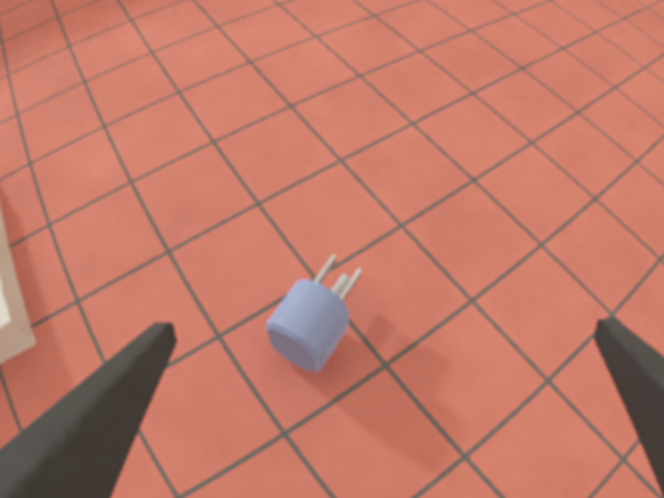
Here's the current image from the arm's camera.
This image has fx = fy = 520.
what depth is pixel (148, 46) at
Use inches.
=> 13.3 in
Check whether pixel (425, 150) lies at a greater depth than the charger at (312, 319).
=> yes
Distance, pixel (455, 188) to the charger at (312, 319)? Use inches.
=> 4.9 in
Give me the range from the camera to pixel (455, 188). Use inches.
=> 10.9 in
